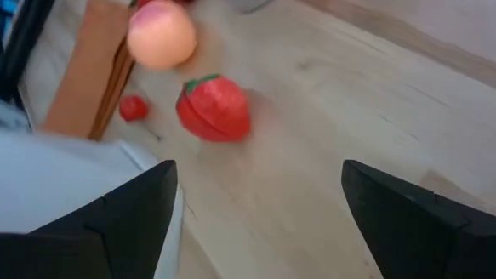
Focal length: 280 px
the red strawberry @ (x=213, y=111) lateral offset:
2.8 centimetres left.
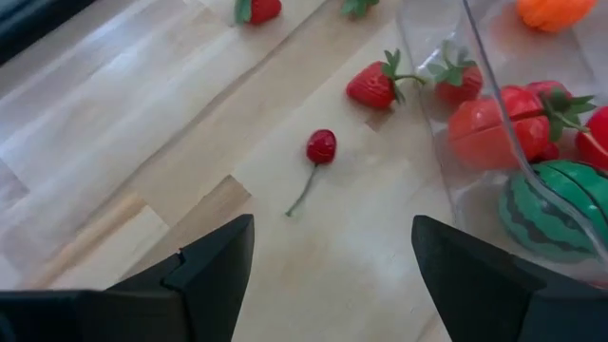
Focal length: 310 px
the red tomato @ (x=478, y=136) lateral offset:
9.2 centimetres right.
